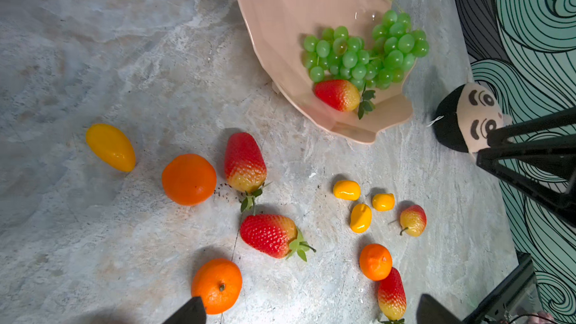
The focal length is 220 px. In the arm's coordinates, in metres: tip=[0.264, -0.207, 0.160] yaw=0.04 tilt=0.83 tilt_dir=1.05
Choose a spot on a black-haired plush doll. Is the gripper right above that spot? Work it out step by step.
Black-haired plush doll: pixel (469, 118)
Going straight down, the gripper lands at: (236, 259)
Offset right in the picture ≈ 0.351 m
Offset up in the picture ≈ 0.195 m
Picture right, in the arm's axes = (cos(yaw), sin(yaw)) = (cos(0.04), sin(0.04)) = (0.999, 0.040)
Picture up, in the arm's axes = (-sin(yaw), cos(yaw)) = (-0.040, 0.999)
Move = offset right × picture right + offset up × picture up = 0.351 × (0.999, 0.040) + 0.195 × (-0.040, 0.999) = (0.343, 0.209) m
Target = tip + move = (0.264, -0.207) + (0.343, 0.209) = (0.607, 0.002) m
Length of the move = √(0.343² + 0.209²) = 0.402 m
Lined up (within 0.02 m)? 0.402 ≥ 0.02, so no
